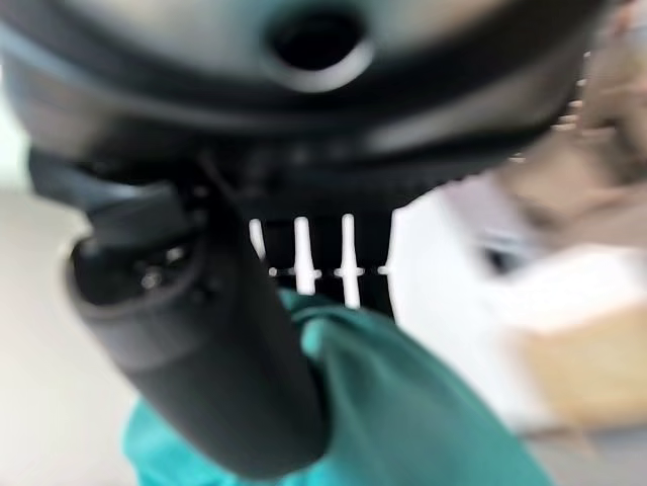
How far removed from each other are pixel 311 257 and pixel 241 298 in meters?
0.069

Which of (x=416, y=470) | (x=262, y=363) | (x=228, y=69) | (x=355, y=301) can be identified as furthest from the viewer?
(x=355, y=301)

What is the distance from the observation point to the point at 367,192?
6.7 cm

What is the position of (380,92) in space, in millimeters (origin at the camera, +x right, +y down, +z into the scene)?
(9, -25, 48)

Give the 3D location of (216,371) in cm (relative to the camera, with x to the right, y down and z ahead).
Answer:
(-2.1, 2.3, 6.0)

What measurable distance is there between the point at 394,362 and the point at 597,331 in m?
1.220

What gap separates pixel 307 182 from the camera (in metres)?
0.060

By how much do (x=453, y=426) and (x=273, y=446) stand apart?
0.177 feet

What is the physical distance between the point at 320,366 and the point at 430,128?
66mm

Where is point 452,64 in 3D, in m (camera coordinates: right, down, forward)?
(0.019, -0.028, 0.045)

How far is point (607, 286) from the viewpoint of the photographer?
101.6cm

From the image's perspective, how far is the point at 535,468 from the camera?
0.097 metres

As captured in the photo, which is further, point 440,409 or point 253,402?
point 440,409

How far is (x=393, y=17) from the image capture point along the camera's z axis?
41mm

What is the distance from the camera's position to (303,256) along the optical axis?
13.1 centimetres

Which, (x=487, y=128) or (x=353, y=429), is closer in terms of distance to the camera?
(x=487, y=128)

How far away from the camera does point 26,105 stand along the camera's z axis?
1.83 inches

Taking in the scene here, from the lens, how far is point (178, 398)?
2.44 inches

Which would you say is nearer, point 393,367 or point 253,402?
point 253,402

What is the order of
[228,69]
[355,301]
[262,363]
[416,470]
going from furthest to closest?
1. [355,301]
2. [416,470]
3. [262,363]
4. [228,69]

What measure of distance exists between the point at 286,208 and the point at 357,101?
3.1cm

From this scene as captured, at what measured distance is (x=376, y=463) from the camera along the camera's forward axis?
0.273 feet
